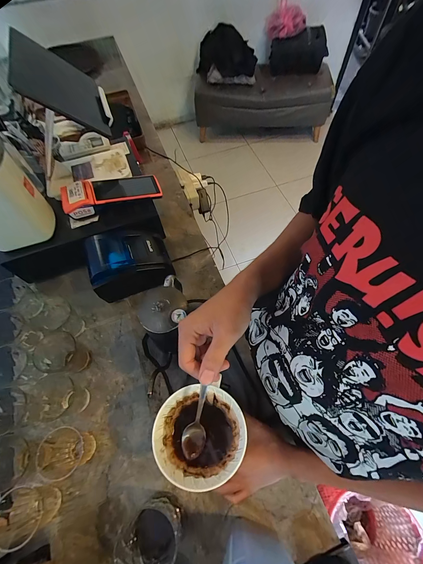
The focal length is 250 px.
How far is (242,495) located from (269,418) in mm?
127

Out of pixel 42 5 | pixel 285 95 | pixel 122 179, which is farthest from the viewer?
pixel 285 95

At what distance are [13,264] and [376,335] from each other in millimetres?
678

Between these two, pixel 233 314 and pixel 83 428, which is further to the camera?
pixel 83 428

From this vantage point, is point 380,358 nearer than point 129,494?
Yes

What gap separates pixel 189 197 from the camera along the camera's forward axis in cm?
78.2

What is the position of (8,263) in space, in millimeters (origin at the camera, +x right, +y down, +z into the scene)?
(-437, -38, 550)

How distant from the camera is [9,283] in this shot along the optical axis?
22.08 inches

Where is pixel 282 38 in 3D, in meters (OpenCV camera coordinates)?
(0.542, -1.831, 1.963)

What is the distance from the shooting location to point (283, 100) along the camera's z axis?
85.73 inches

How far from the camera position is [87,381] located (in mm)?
513

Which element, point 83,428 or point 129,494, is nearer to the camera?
point 129,494

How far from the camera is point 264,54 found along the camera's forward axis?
204.6 cm

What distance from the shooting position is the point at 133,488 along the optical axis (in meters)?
0.406

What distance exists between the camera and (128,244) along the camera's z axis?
0.584 m

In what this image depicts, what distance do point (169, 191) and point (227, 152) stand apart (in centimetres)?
178.7

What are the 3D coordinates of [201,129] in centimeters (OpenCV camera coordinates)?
(-7.9, -132.9, 225.4)

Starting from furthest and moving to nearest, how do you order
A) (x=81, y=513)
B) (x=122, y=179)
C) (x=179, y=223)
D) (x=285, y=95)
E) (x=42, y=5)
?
1. (x=285, y=95)
2. (x=42, y=5)
3. (x=179, y=223)
4. (x=122, y=179)
5. (x=81, y=513)

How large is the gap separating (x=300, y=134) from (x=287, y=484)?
8.745 feet

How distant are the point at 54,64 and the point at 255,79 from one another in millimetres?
2077

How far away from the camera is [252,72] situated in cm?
208.6

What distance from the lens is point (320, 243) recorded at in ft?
0.770

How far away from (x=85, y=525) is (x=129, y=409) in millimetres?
181
